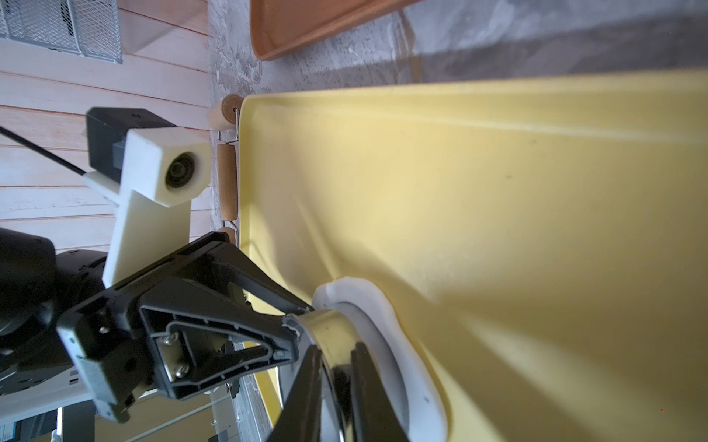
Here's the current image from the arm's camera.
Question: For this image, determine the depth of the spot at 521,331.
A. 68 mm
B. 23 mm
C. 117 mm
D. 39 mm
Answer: A

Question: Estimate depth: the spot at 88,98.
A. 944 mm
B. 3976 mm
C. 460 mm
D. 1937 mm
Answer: C

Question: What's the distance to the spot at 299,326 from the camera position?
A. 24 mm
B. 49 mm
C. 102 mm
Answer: C

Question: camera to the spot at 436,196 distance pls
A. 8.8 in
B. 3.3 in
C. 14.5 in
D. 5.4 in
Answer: B

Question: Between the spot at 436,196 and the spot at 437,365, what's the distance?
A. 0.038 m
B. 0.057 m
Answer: B

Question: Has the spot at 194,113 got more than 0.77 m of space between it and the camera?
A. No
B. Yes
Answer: A

